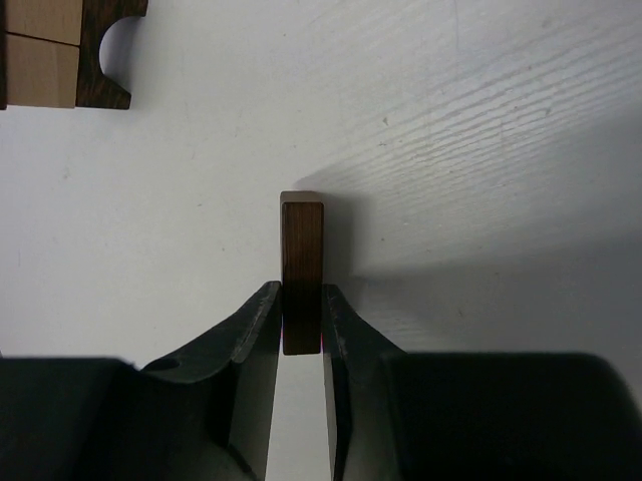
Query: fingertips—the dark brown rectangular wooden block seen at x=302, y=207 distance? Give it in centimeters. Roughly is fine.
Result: 3
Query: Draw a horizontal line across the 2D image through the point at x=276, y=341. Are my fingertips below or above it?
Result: above
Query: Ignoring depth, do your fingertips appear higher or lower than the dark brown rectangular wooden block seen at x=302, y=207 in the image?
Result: lower
